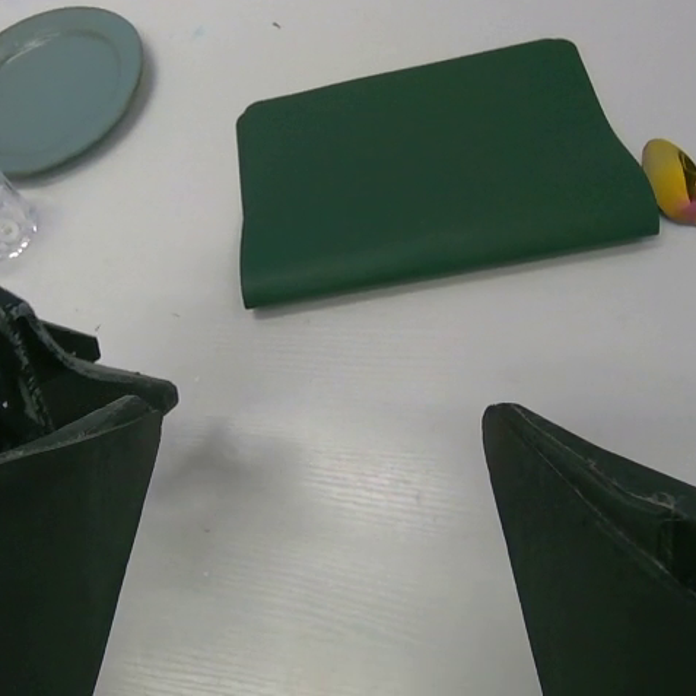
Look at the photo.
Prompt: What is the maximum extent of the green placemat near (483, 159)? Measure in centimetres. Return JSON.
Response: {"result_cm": 29.7}

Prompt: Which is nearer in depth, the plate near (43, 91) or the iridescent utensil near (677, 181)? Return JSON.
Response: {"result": "iridescent utensil"}

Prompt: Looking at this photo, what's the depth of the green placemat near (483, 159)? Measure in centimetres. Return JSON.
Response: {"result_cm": 45.8}

